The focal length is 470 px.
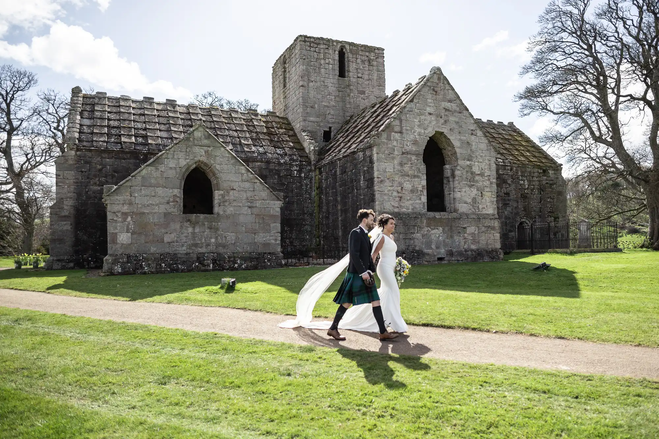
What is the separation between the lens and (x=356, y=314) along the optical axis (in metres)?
7.95

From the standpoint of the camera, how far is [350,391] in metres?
4.81

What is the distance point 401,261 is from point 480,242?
36.9 feet

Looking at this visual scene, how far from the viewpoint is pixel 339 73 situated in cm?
2445

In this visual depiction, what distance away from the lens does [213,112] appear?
23.0 meters

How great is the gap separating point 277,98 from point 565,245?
16.7 metres

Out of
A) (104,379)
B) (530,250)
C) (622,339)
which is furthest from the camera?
(530,250)

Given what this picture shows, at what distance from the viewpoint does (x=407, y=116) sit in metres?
17.7

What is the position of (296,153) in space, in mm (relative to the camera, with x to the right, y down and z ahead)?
(-1543, -3040, 21797)

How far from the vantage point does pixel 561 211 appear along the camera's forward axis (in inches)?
986

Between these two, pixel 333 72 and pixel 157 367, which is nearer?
pixel 157 367

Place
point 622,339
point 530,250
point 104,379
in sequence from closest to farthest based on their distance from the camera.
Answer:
point 104,379
point 622,339
point 530,250

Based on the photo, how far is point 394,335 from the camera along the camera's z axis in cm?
721

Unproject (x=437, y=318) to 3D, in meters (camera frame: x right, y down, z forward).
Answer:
(1.92, 1.76, 8.40)

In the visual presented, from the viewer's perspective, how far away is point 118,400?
466cm

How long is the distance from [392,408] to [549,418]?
1363 mm

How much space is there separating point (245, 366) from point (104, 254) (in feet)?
49.7

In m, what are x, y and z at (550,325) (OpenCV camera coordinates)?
(3.57, 1.72, 7.64)

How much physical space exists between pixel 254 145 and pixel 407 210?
26.4ft

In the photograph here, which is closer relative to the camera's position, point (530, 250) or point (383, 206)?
point (383, 206)

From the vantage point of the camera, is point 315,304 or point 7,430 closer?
point 7,430

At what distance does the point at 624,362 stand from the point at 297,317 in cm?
483

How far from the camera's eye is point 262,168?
67.8 feet
